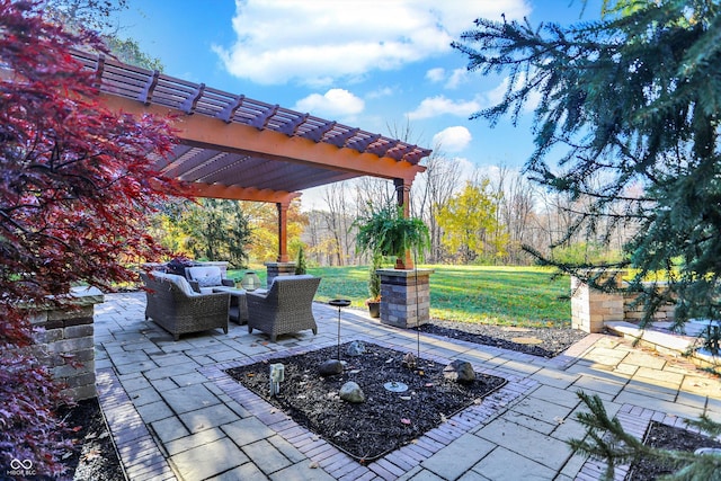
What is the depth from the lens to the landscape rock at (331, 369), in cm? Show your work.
Edges: (317, 370), (343, 365)
True size across the line of sight ≈ 25.0 cm
Size in the image = √((343 − 317)² + (370 − 365)²) = 26 px
Focal length ≈ 340 px
Depth = focal length × true size ÷ size in the image = 340 × 25.0 ÷ 26 = 326.9 cm
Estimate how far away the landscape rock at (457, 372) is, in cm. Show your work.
Edges: (442, 372), (475, 372)
True size across the line of sight ≈ 30.0 cm
Size in the image = 475 − 442 = 33 px
Depth = focal length × true size ÷ size in the image = 340 × 30.0 ÷ 33 = 309.1 cm
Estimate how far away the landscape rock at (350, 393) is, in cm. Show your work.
Edges: (338, 393), (364, 394)
True size across the line of sight ≈ 20.7 cm
Size in the image = √((364 − 338)² + (394 − 393)²) = 26 px
Depth = focal length × true size ÷ size in the image = 340 × 20.7 ÷ 26 = 270.7 cm
